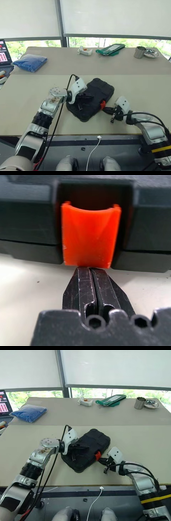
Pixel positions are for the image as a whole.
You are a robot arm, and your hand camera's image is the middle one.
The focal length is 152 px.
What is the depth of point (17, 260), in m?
0.123
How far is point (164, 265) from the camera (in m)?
0.096
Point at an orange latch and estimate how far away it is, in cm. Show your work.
Position in the image: (90, 235)
Opposite edges: (61, 233), (116, 236)
Size in the image = √((116 − 61)² + (236 − 233)²) = 55 px
Physical size ≈ 2.7 cm
Distance = focal length × physical size ÷ size in the image = 152 × 2.7 ÷ 55 = 7.5 cm
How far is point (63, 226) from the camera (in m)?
0.072
